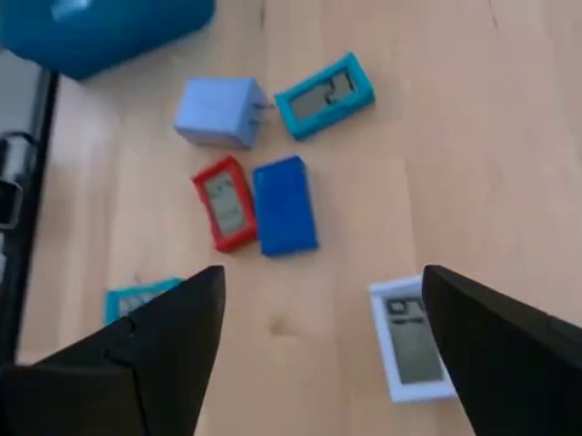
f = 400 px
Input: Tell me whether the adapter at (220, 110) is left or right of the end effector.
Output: Left.
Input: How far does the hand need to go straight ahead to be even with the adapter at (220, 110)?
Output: 7.6 inches.
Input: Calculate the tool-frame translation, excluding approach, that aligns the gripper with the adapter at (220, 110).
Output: Left: 2.5 inches / up: 1.1 inches.
